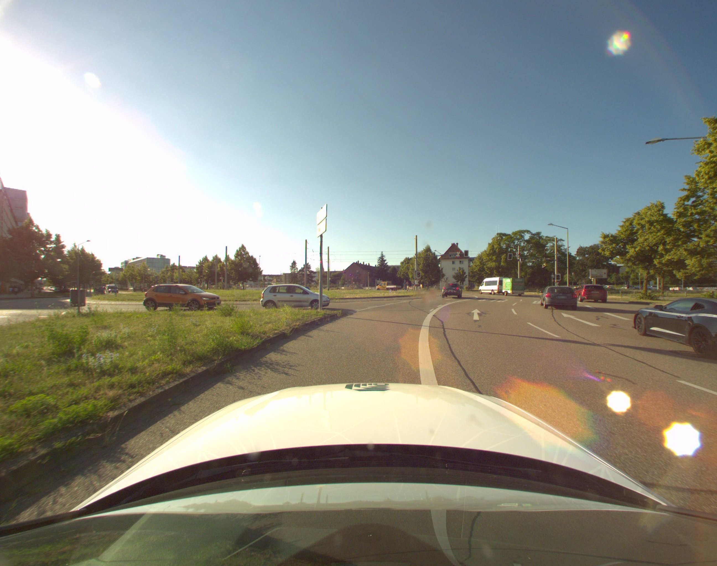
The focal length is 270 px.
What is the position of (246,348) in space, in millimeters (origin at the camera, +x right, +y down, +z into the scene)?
(-2414, 1358, 5520)

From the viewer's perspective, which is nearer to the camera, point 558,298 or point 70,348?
point 70,348

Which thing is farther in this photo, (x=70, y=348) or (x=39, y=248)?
(x=39, y=248)

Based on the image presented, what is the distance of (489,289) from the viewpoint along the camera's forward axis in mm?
41824

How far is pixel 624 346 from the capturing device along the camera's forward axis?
270 inches

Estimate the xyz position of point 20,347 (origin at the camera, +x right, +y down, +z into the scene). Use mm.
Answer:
(-6237, 1193, 4880)

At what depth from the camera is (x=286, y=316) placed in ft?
29.5

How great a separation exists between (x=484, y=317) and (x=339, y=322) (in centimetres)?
684

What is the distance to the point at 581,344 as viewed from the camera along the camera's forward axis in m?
7.11

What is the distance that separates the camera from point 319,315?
10.6 metres

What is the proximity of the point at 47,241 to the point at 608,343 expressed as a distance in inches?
2728

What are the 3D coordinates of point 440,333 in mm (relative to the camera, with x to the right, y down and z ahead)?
(2462, 1625, 8535)

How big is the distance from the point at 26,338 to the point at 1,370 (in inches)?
122

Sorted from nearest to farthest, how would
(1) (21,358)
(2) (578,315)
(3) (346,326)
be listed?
(1) (21,358) < (3) (346,326) < (2) (578,315)

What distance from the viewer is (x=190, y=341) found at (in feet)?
18.5

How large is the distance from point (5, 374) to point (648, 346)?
494 inches

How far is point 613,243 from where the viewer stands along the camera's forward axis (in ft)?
92.2

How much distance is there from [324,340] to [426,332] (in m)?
3.37

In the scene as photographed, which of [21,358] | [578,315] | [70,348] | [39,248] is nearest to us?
[21,358]

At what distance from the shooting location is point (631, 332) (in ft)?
29.5

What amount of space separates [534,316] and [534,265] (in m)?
60.2

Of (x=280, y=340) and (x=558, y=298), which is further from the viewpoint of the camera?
(x=558, y=298)

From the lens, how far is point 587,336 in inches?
328
